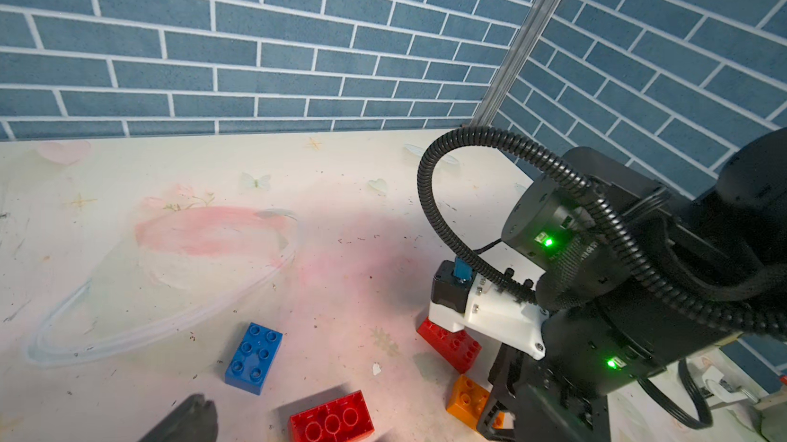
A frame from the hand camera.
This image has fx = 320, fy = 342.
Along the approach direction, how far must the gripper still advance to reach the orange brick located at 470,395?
14 cm
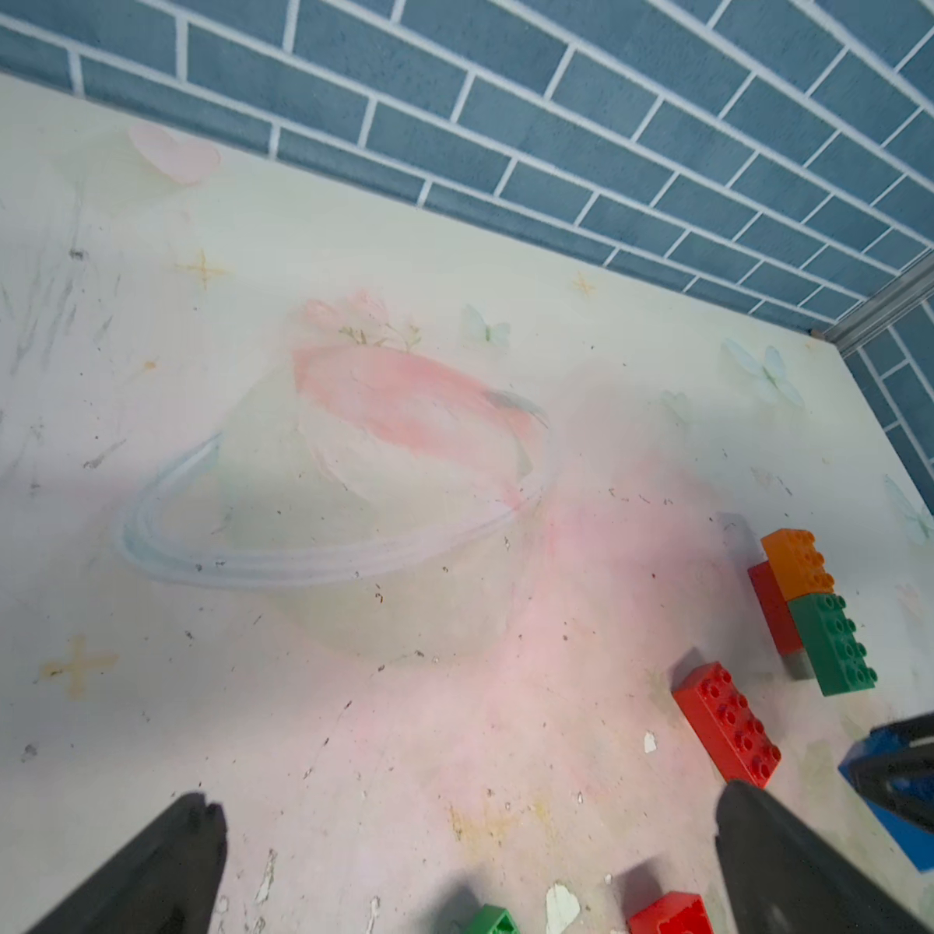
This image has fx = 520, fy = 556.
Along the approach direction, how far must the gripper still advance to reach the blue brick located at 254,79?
37 cm
